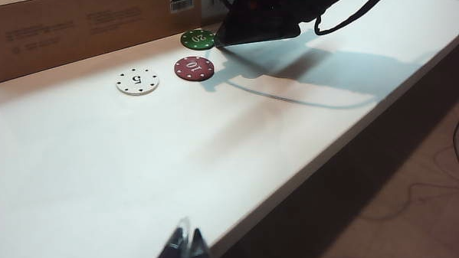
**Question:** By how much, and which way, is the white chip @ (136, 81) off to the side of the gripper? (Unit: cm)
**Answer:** left 6.9 centimeters

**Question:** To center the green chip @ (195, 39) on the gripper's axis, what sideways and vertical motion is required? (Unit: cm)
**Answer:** left 2.0 centimeters; down 4.1 centimeters

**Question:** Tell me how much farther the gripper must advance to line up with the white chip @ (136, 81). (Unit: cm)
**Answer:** 21.8 centimeters

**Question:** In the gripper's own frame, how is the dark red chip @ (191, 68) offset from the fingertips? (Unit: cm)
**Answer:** left 2.1 centimeters; down 5.2 centimeters; forward 24.1 centimeters

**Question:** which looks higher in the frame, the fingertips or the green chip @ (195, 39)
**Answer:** the green chip @ (195, 39)

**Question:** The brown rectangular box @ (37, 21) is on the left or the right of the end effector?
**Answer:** left

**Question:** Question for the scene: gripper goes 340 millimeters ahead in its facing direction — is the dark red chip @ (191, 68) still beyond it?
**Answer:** no

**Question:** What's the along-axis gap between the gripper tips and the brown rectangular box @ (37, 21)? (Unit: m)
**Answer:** 0.225 meters

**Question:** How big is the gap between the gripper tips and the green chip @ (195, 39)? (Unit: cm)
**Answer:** 29.9 centimeters

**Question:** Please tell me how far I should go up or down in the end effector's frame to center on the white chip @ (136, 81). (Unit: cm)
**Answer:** down 5.5 centimeters

